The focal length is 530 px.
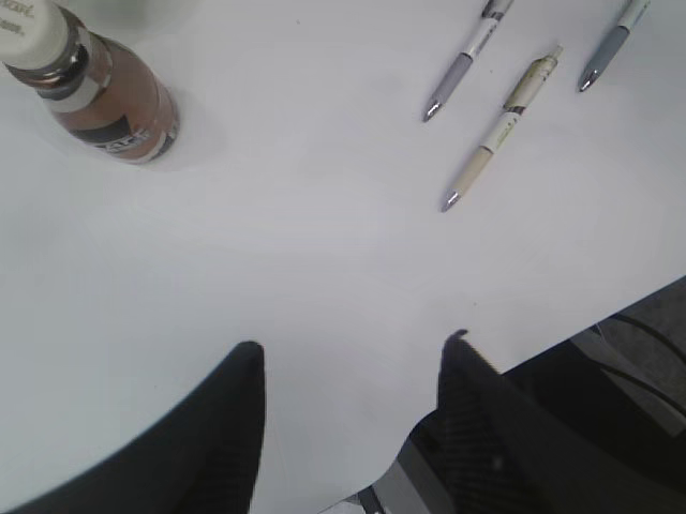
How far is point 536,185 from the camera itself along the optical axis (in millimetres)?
390

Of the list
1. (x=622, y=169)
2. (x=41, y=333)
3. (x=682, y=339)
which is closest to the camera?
(x=41, y=333)

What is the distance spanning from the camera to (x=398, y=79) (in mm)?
385

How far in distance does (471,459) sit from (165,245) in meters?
0.314

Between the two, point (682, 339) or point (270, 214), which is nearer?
point (270, 214)

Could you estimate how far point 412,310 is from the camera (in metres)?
0.381

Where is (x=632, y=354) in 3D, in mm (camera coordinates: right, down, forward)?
(736, 294, 1353)

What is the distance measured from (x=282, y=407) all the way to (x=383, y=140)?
204mm

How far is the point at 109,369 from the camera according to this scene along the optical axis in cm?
36.6

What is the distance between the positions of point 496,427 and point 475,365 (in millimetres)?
21

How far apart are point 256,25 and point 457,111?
158mm

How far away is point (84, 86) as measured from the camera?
253mm

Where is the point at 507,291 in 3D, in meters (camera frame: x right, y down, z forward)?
(0.120, 0.038, 0.386)

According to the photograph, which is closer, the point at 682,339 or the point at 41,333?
the point at 41,333

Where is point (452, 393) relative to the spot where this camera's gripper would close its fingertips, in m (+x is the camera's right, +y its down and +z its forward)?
(0.020, -0.001, -0.014)

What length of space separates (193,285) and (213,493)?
11.95 inches

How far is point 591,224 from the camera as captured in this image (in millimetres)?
392

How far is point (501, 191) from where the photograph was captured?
388 millimetres

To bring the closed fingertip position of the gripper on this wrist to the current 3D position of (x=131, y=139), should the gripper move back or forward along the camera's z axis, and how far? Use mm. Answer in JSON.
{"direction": "forward", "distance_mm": 191}

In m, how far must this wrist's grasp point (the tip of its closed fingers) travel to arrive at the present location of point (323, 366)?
0.262

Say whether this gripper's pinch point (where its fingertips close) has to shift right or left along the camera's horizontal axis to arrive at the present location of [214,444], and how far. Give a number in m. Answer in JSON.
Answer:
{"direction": "left", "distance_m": 0.022}

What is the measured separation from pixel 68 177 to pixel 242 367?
1.062 ft

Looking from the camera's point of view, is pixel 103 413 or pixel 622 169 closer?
pixel 103 413

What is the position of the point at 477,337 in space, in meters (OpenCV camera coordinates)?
(0.097, 0.071, 0.384)

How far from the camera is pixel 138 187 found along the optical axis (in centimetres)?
37.1

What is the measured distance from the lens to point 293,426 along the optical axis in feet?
1.222

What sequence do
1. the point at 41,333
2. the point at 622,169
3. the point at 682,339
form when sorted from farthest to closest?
the point at 682,339 → the point at 622,169 → the point at 41,333
